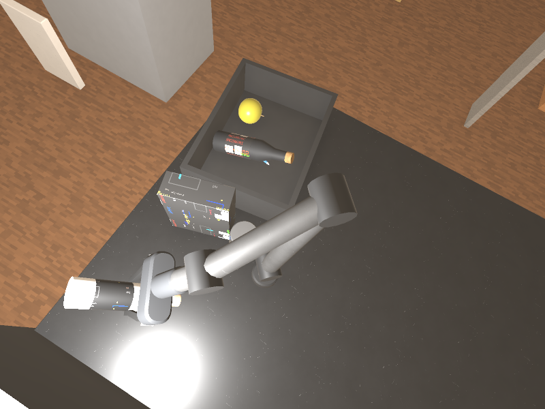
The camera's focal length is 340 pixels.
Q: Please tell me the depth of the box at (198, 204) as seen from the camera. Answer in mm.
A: 717 millimeters
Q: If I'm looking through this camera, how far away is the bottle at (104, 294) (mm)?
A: 674 millimeters
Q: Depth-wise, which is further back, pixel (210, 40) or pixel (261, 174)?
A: Pixel (210, 40)
